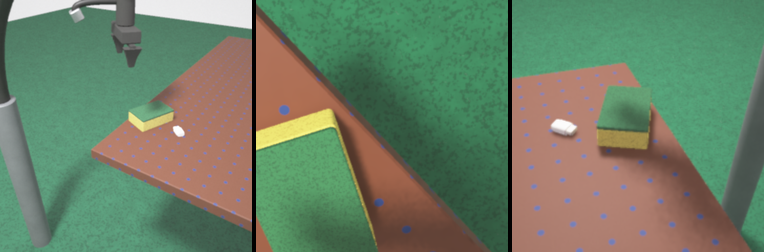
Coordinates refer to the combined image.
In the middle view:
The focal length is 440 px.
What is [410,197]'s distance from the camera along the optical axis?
356mm

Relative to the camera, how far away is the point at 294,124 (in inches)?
11.89

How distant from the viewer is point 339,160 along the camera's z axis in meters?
0.290

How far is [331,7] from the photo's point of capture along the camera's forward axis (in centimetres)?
100.0

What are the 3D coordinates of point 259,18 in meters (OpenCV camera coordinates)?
(-0.080, -0.070, 0.281)

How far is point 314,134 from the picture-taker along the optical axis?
280 millimetres

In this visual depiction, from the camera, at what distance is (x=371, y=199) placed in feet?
1.153

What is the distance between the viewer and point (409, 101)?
112.8 centimetres

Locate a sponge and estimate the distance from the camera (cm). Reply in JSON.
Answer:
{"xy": [306, 196], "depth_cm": 29.7}

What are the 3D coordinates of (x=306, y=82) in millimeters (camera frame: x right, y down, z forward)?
(-52, -30, 303)

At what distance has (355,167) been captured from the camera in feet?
1.105
